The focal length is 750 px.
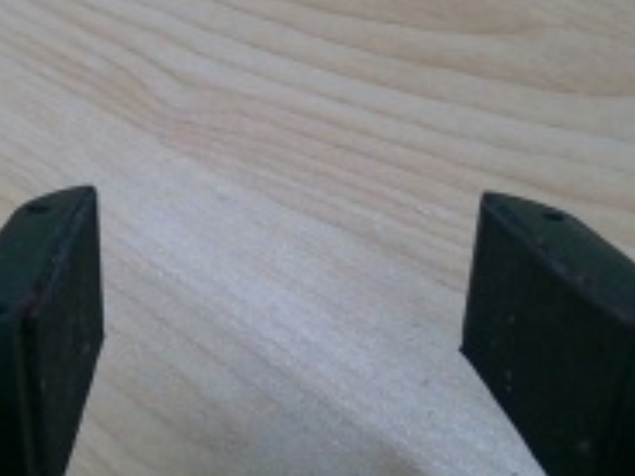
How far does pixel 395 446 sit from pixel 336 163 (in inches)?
2.49

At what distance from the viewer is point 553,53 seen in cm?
18.9

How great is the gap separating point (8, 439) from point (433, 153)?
4.68 inches

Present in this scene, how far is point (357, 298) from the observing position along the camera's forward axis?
14.5 cm

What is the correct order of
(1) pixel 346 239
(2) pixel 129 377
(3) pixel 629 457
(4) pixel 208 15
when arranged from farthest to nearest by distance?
1. (4) pixel 208 15
2. (1) pixel 346 239
3. (2) pixel 129 377
4. (3) pixel 629 457

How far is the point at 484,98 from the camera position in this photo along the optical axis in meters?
0.18

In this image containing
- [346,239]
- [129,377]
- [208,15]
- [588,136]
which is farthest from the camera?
[208,15]

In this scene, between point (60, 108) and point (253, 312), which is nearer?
point (253, 312)

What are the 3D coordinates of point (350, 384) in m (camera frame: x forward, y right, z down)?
(0.135, 0.005, 0.026)

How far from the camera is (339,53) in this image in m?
0.19

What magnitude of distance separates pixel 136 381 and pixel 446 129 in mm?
89

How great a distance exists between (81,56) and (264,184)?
0.06 metres

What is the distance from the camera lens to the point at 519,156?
0.17 meters

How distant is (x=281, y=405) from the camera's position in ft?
0.43

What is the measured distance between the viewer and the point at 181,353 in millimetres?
136

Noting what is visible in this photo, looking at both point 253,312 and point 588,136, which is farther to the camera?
point 588,136

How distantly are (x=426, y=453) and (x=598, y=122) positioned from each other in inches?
3.53

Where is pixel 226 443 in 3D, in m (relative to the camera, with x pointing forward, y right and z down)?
(0.127, -0.016, 0.035)

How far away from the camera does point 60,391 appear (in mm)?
79

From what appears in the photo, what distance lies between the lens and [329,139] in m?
0.17

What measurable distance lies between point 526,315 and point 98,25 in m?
0.14

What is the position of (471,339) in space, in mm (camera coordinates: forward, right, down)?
(106, 21, 14)

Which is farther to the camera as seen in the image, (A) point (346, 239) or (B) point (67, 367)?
(A) point (346, 239)
